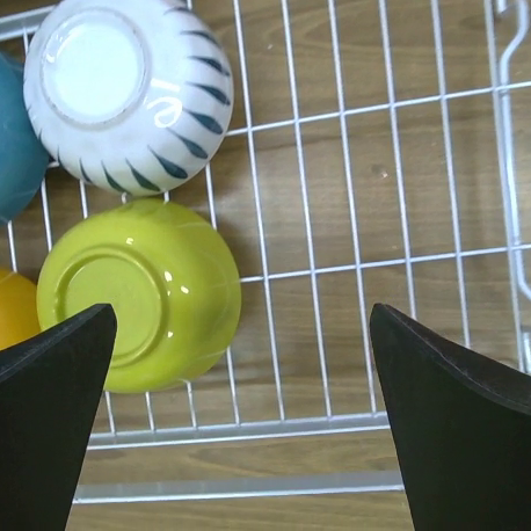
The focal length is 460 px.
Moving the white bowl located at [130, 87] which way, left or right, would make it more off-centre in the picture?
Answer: left
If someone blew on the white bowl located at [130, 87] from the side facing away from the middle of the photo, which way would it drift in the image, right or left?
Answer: right
